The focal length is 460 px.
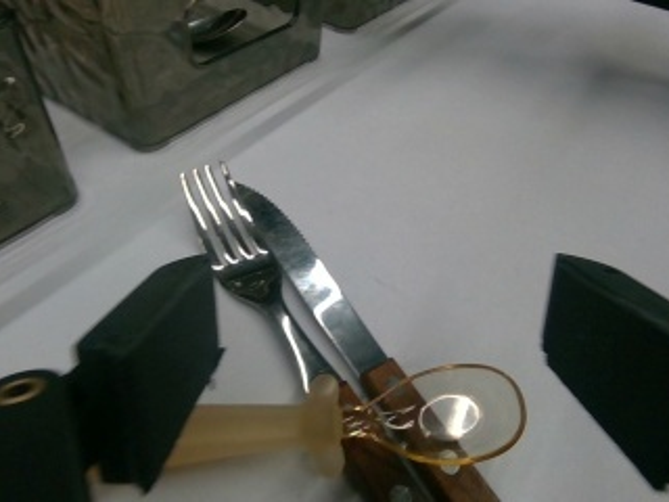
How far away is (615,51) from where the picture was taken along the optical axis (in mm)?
371

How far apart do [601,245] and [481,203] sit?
5.8 centimetres

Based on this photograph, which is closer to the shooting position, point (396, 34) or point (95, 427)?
point (95, 427)

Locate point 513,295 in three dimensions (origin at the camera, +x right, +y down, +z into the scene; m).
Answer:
(0.074, 0.019, 0.186)

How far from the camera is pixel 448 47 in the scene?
34.1 centimetres

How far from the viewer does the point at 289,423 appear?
0.405 ft

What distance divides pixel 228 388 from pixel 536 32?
0.38 metres

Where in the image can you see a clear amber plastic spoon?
[452,419]

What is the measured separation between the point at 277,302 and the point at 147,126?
112 millimetres

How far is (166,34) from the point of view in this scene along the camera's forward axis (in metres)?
0.19

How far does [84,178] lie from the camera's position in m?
0.20

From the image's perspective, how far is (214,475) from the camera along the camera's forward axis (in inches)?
5.11

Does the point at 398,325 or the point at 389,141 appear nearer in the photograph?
the point at 398,325

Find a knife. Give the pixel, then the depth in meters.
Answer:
[316,293], 0.170 meters

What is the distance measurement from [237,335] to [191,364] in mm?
79

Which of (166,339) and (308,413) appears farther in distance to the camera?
(308,413)

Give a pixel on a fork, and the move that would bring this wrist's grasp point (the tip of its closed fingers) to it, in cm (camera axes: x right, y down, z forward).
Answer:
[235,239], offset (-5.1, -1.2, 7.2)

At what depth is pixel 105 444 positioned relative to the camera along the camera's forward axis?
0.214 ft

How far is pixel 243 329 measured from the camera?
16.3cm

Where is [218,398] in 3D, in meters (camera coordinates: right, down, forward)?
(-0.037, 0.047, 0.145)
